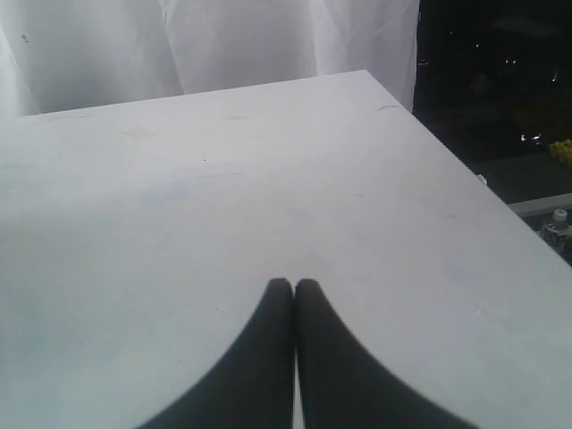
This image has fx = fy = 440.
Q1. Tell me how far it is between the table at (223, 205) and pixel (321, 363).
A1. Around 36.8 cm, point to point.

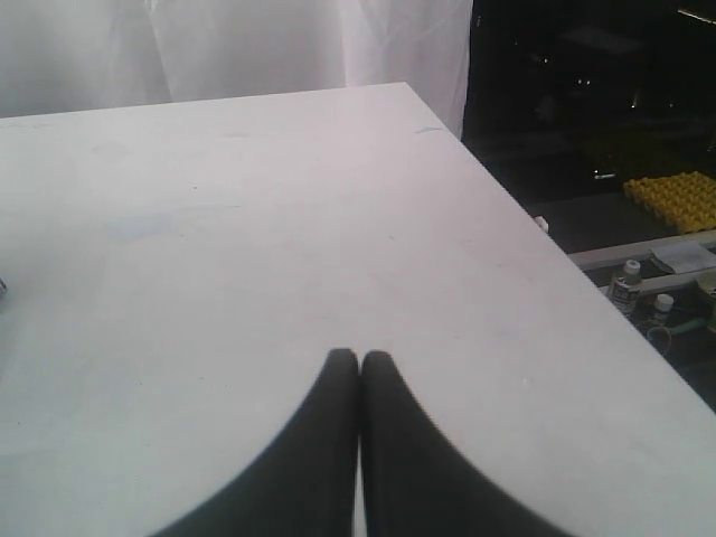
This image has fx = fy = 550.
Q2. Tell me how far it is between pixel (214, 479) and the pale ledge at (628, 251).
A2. Around 137.2 cm, point to point.

